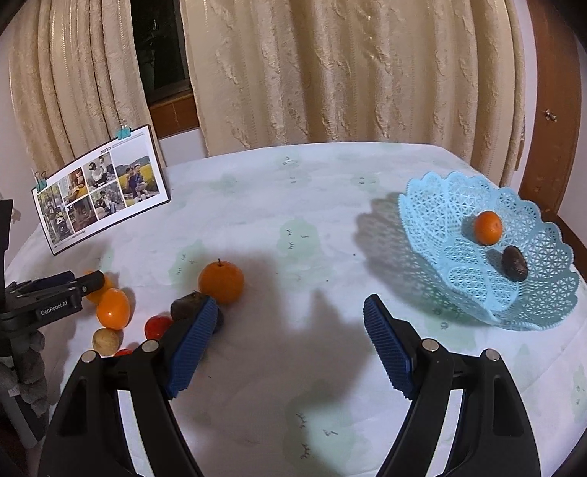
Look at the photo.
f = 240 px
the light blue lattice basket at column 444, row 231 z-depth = 22.6 centimeters
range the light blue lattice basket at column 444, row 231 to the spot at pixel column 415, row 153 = 27.1 centimeters
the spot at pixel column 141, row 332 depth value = 17.0 centimeters
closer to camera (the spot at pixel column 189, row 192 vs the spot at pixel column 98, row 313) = The spot at pixel column 98, row 313
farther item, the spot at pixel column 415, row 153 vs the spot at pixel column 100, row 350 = The spot at pixel column 415, row 153
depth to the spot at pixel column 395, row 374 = 7.1 centimeters
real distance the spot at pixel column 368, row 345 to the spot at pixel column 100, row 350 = 21.9 centimeters
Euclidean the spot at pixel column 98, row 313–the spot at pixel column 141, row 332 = 4.9 centimeters
